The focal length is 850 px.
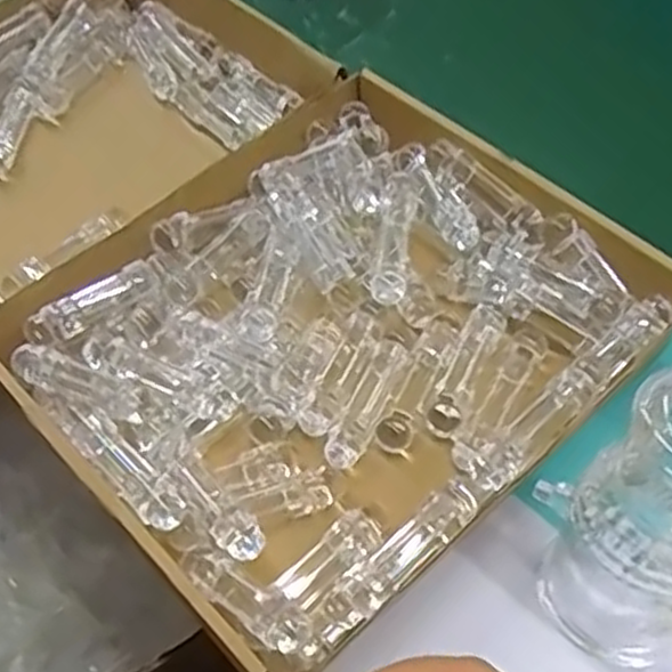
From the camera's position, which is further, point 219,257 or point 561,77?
point 561,77

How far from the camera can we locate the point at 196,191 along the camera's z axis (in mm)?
547

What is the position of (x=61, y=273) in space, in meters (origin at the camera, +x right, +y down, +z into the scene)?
(-0.163, -0.037, 0.505)

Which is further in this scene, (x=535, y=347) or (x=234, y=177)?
(x=234, y=177)

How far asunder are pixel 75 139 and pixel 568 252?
0.400m

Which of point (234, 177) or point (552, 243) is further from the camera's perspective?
point (234, 177)

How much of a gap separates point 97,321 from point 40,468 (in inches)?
12.35

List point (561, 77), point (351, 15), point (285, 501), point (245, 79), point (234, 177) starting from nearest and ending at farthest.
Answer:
1. point (285, 501)
2. point (234, 177)
3. point (245, 79)
4. point (351, 15)
5. point (561, 77)

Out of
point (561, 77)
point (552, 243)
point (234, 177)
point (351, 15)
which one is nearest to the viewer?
point (552, 243)

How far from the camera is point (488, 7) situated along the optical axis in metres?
0.857

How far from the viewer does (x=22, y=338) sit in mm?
501

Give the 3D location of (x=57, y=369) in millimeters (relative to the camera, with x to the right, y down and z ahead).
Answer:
(-161, 19, 489)

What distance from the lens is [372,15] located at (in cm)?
77.7

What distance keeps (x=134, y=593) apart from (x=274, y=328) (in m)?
0.298

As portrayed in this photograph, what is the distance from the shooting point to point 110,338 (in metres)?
0.490

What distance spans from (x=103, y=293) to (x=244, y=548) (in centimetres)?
18.6

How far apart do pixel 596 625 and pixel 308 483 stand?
162 millimetres

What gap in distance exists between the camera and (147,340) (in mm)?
512

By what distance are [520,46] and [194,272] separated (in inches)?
20.51

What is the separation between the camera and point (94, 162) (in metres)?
0.681

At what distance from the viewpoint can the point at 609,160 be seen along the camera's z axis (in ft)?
3.068

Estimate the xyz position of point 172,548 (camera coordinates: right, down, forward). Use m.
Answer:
(-0.086, 0.112, 0.440)

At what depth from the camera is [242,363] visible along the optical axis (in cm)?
49.1
